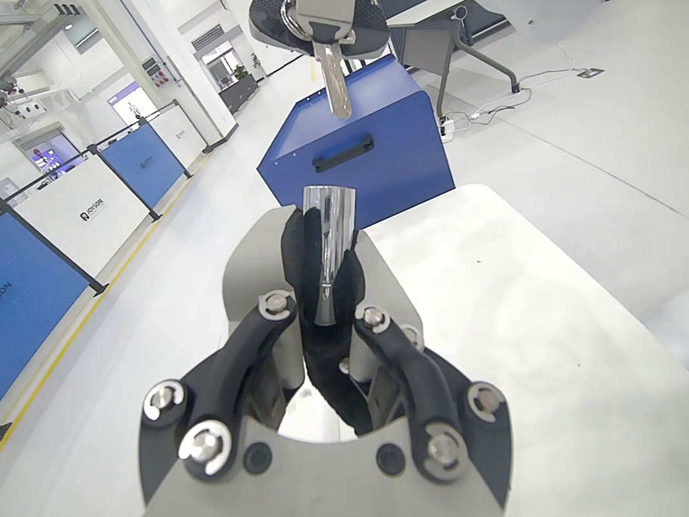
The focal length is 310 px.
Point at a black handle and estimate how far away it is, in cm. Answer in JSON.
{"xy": [359, 151], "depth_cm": 66.3}
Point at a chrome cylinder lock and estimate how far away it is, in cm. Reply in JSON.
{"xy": [330, 229], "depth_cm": 11.2}
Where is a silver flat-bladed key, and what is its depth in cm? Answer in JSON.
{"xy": [333, 80], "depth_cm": 12.1}
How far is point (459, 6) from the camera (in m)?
1.880
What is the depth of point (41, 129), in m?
5.426
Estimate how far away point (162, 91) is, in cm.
536.6
